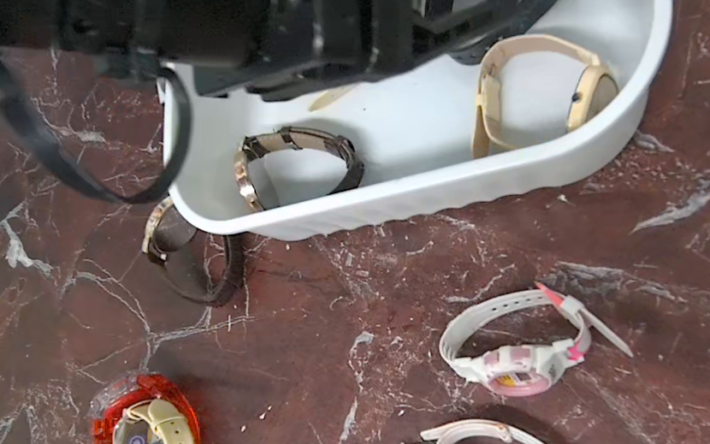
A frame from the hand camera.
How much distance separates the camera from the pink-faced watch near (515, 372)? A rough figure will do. It's roughly 10 inches from the lens.
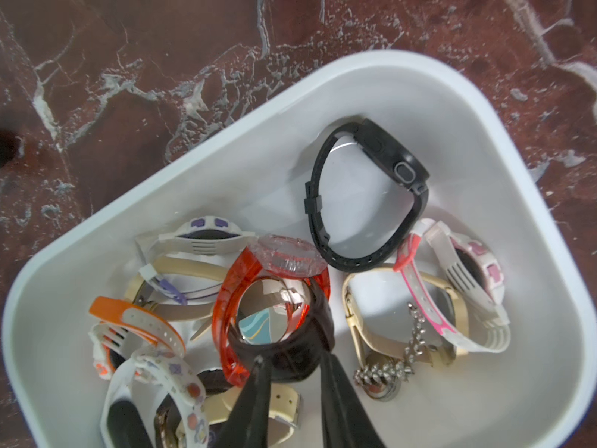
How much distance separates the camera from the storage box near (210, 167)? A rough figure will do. It's roughly 5 inches from the lens.
